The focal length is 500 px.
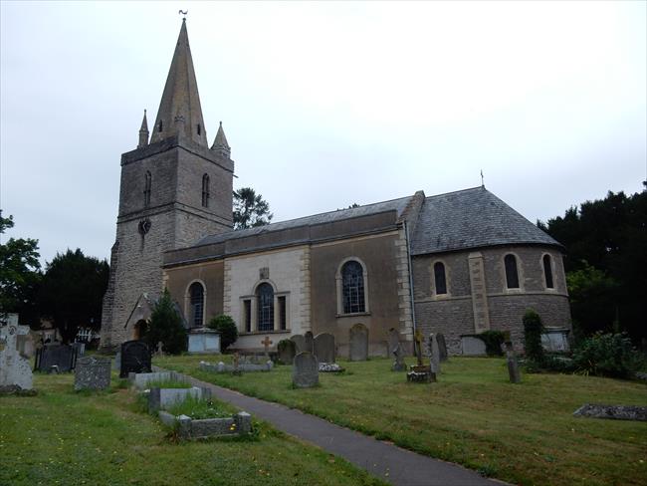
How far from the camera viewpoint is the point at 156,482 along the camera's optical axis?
5.66 metres

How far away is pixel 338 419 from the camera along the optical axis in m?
9.17

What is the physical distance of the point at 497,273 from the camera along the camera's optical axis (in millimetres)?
22109

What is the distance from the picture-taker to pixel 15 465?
5.93m

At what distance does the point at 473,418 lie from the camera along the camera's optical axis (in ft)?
30.1

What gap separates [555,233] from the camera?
133 feet

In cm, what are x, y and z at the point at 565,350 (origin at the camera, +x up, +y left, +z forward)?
(-409, -926, 1928)

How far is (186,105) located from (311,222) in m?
14.8

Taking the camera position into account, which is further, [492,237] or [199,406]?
[492,237]

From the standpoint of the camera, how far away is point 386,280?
2353 centimetres

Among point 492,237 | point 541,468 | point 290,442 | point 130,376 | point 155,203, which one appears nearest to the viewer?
point 541,468

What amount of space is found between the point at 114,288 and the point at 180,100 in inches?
565

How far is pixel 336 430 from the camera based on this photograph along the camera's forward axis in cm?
866

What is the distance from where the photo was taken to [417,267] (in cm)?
2361

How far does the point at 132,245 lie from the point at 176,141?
7731 mm

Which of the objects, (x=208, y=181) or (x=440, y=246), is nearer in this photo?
(x=440, y=246)

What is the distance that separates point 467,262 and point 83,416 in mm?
17486

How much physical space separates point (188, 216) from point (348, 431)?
2771cm

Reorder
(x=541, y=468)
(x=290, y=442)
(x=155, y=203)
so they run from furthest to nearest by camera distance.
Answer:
1. (x=155, y=203)
2. (x=290, y=442)
3. (x=541, y=468)

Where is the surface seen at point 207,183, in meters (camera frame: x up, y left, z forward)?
(4.28, 8.39, 36.50)

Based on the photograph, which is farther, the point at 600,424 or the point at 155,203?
the point at 155,203

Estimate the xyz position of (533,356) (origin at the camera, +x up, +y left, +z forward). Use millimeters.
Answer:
(-3607, -6690, 16109)

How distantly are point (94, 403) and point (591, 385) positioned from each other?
12.0 metres
